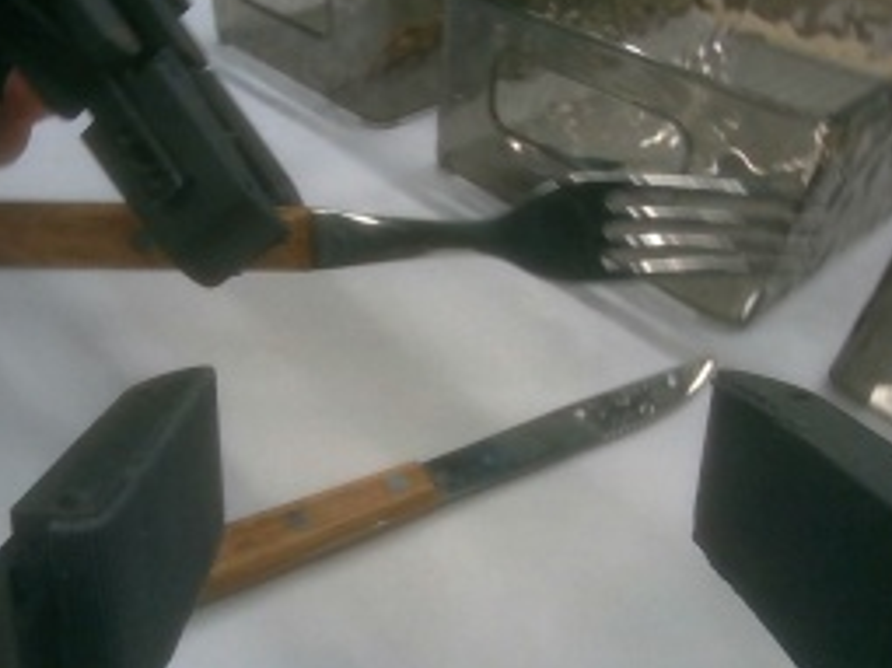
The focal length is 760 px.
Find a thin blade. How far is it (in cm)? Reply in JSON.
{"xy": [596, 421], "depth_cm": 22.1}
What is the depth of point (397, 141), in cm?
34.8
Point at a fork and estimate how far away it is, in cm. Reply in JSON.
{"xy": [606, 225], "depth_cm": 17.4}
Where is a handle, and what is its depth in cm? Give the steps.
Position in the image: (274, 540)
Edge pixels: (301, 498), (323, 554)
Size in pixels = √((323 - 301)² + (554 - 498)²) = 60 px
True size ≈ 1.4 cm
Distance from the camera = focal length × true size / size in pixels = 760 × 1.4 / 60 = 17.7 cm
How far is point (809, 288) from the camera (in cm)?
27.3
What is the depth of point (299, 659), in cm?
17.0
